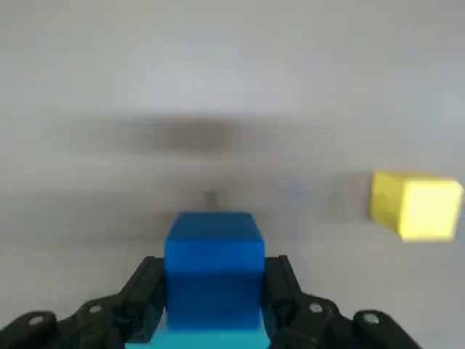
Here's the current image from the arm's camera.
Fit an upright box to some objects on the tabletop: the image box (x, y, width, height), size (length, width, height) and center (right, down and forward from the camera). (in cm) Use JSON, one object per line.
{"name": "yellow cube", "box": [371, 171, 92, 70], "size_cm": [5.3, 5.0, 4.9], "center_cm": [16.3, 2.5, 25.4]}

